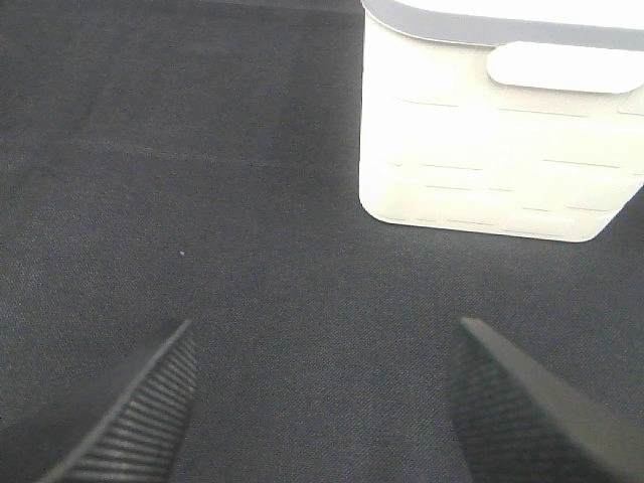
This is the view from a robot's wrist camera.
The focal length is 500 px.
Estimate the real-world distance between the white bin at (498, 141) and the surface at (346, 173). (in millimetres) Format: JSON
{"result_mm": 170}
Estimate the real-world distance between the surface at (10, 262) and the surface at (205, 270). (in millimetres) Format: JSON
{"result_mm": 159}
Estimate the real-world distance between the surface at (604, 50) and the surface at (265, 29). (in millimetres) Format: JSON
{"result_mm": 453}
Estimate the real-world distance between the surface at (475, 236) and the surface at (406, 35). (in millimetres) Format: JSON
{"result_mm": 210}
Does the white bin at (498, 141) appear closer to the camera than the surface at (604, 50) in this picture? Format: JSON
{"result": false}
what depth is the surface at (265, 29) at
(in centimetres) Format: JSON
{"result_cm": 63.9}
